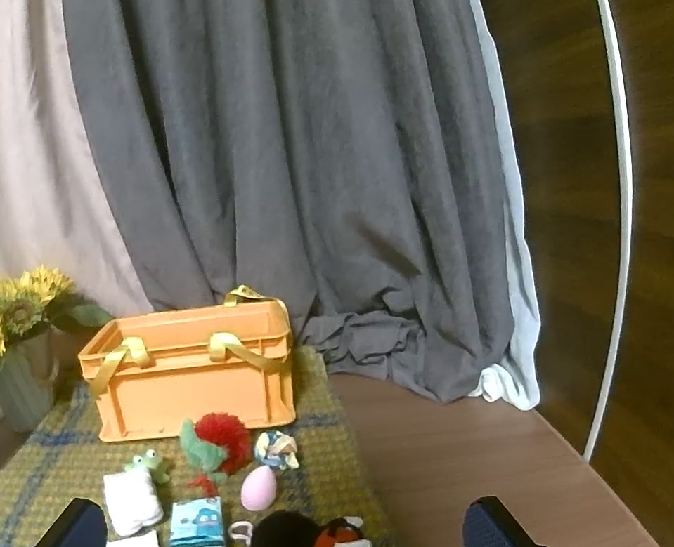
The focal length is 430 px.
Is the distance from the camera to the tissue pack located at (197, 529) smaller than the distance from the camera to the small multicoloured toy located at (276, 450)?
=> yes
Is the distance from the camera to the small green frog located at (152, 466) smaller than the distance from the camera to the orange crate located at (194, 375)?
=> yes
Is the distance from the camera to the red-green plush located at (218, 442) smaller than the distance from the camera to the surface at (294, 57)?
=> yes
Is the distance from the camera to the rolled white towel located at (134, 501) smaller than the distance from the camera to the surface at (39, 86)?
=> yes
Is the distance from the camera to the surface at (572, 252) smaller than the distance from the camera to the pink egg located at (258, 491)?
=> no
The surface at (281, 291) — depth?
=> 74.7 centimeters from the camera.
